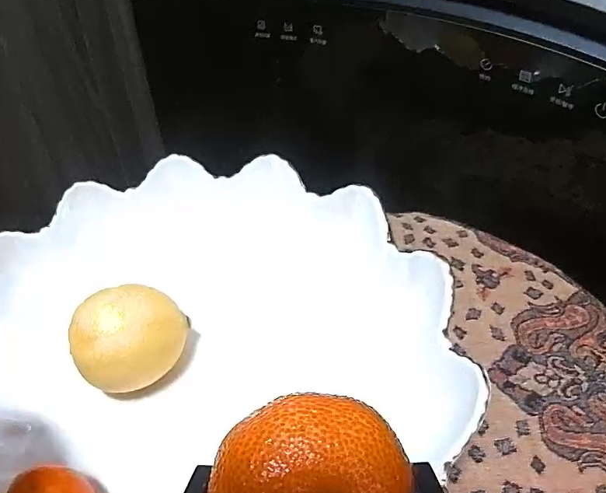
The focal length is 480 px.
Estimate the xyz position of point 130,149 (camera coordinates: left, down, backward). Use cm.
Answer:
(21.5, -13.0, -57.6)

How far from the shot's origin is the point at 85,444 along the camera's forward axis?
22.0cm

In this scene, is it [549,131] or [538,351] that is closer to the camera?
[538,351]

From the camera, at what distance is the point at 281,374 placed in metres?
0.243

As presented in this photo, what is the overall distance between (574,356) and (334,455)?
223mm

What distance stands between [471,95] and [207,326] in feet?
0.783

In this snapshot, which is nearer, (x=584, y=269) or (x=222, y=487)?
(x=222, y=487)

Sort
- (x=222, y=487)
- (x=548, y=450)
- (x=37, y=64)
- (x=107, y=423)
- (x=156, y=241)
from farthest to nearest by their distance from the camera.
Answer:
(x=37, y=64), (x=156, y=241), (x=107, y=423), (x=548, y=450), (x=222, y=487)

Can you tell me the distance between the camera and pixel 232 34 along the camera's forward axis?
0.407 m

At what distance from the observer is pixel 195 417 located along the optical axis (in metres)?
0.229

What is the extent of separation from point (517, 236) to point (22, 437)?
378 mm

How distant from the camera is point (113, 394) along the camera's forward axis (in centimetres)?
24.1

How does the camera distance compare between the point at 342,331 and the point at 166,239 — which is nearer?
the point at 342,331

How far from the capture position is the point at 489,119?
0.322 meters

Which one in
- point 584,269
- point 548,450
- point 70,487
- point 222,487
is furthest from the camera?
point 584,269

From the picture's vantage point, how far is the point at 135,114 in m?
0.549

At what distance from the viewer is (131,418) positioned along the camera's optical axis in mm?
230

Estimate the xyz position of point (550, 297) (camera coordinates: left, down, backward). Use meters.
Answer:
(-0.159, 0.027, -0.280)

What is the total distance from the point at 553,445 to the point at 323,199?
180 millimetres

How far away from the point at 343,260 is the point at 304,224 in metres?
0.033

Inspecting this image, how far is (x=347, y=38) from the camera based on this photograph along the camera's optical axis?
34.9 centimetres

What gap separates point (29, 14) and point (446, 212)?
17.83 inches

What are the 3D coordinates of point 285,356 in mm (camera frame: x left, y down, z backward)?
(9, 58, -250)
